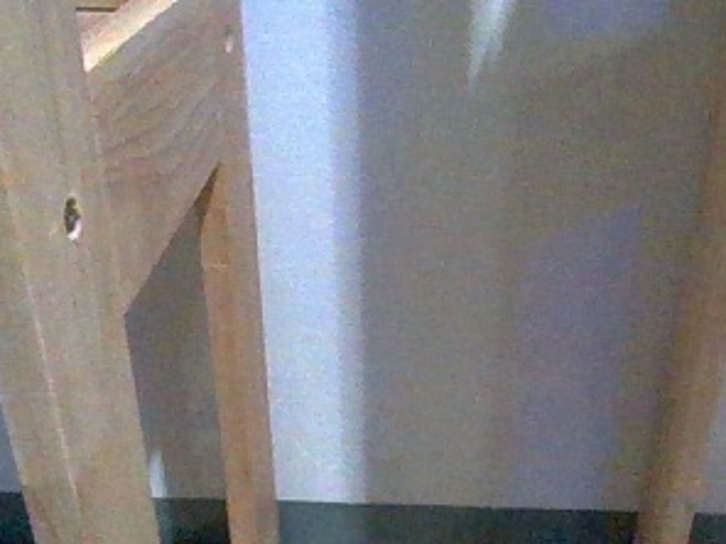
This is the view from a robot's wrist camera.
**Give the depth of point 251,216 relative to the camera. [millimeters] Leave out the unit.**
539

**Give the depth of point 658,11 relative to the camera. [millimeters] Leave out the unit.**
506

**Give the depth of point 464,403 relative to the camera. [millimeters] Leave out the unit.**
619

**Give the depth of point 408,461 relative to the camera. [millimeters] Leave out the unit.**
644

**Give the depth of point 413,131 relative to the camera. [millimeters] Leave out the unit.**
541

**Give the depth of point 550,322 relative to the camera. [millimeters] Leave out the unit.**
585

